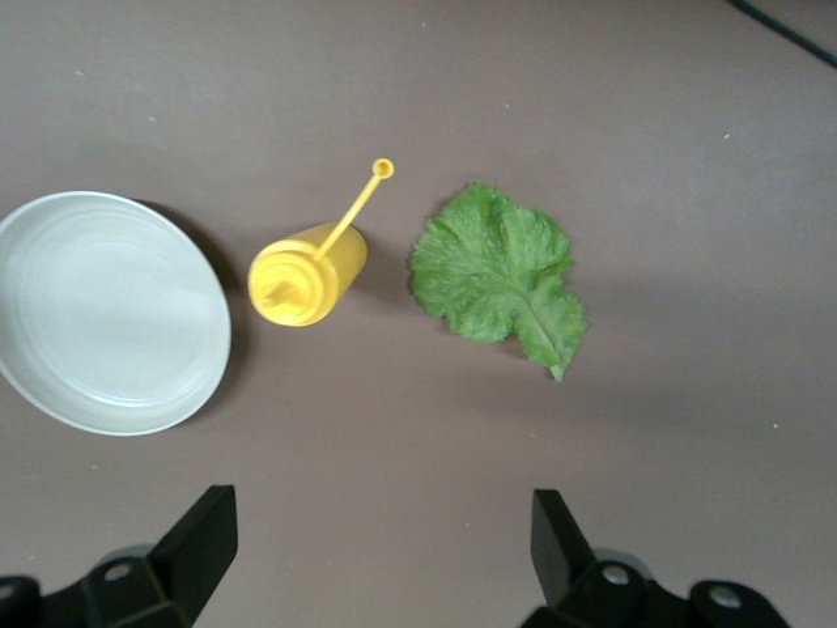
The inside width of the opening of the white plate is 192 mm.
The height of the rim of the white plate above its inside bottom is 18 mm.
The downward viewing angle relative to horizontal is 76 deg.
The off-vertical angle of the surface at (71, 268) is 86 deg.
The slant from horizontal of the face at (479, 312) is 34 deg.
